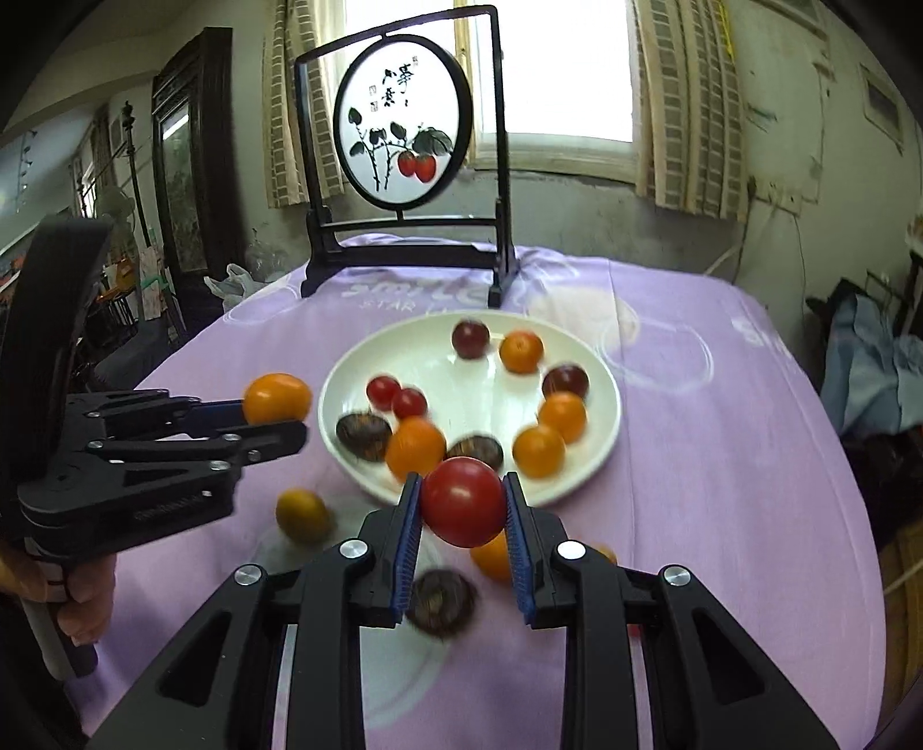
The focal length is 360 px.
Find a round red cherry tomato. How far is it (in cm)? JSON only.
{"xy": [408, 402], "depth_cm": 28.2}
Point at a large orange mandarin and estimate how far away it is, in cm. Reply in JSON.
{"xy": [418, 443], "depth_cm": 23.0}
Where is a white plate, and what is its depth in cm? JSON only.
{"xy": [472, 397], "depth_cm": 32.7}
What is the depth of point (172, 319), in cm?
142.4
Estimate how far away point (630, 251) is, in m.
0.974
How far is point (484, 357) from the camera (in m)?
0.372
